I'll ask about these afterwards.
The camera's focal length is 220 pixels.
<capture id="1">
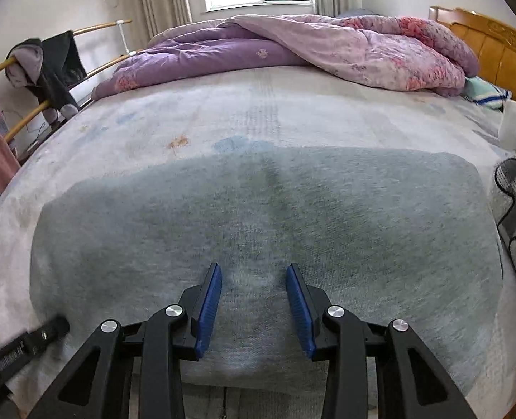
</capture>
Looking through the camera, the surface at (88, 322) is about 10.1 cm away.
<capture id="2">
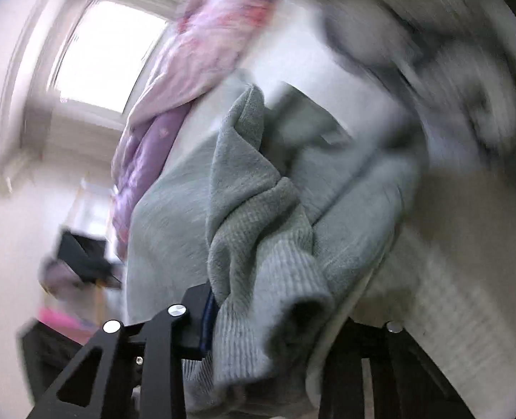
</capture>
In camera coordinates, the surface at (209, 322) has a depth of 7.4 cm.
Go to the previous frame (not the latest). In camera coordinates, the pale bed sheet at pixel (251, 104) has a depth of 38.0 cm.
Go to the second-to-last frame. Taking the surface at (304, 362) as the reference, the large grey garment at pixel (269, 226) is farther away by 5.0 cm.
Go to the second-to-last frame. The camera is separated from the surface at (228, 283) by 11.6 cm.
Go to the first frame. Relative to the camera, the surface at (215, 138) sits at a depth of 30.4 cm.
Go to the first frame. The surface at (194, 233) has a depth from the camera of 13.9 cm.
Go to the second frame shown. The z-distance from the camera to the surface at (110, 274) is 137.0 cm.
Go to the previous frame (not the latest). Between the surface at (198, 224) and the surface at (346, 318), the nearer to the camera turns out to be the surface at (346, 318).
